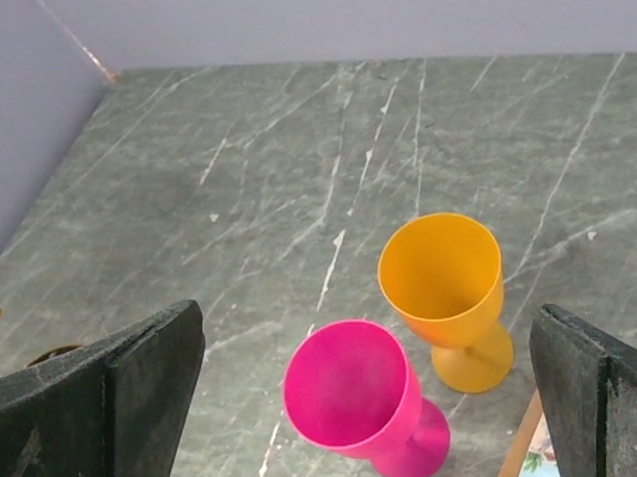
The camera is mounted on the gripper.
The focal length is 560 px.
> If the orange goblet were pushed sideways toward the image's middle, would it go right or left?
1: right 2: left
2
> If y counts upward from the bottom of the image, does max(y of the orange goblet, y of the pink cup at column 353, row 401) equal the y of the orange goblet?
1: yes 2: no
1
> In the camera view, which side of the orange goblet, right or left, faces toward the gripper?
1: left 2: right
1
